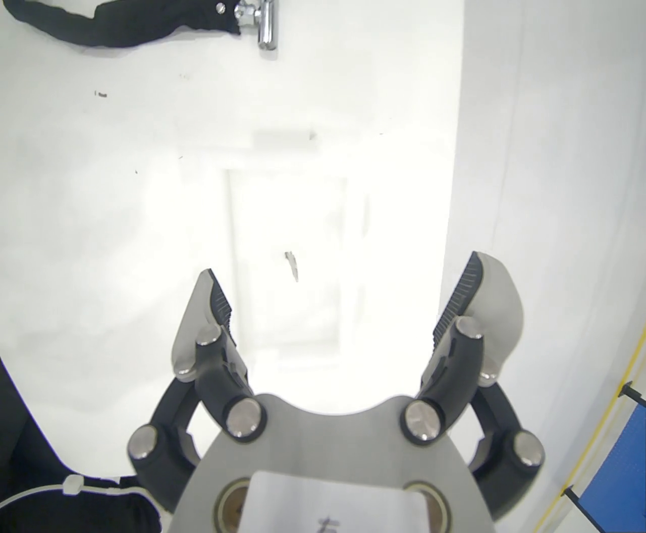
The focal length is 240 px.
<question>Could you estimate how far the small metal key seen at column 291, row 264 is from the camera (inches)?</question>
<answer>11.2 in</answer>
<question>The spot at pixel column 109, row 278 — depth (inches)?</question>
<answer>9.9 in</answer>
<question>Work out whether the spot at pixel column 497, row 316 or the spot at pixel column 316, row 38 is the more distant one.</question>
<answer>the spot at pixel column 316, row 38</answer>
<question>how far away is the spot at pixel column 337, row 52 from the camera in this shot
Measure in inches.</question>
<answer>9.3 in</answer>
